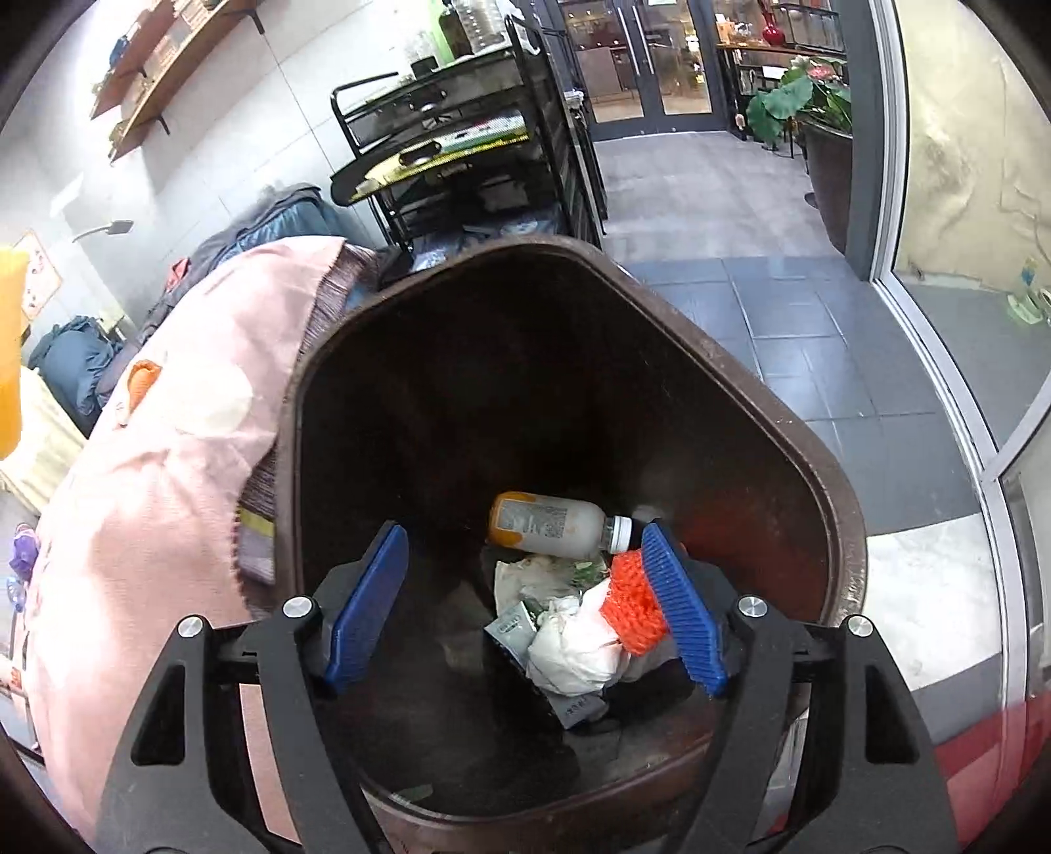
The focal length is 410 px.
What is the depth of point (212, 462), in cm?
14.1
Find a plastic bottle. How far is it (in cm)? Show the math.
Location: (552, 526)
Edge pixels: (490, 516), (629, 538)
Size in pixels = sqrt((629 - 490)^2 + (538 - 516)^2) = 141 px
Real size ≈ 14.2 cm
Depth = focal length * real size / size in pixels = 410 * 14.2 / 141 = 41.3 cm
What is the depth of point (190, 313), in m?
0.282
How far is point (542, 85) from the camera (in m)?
0.532
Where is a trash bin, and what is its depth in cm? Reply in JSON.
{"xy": [523, 362], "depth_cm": 31.5}
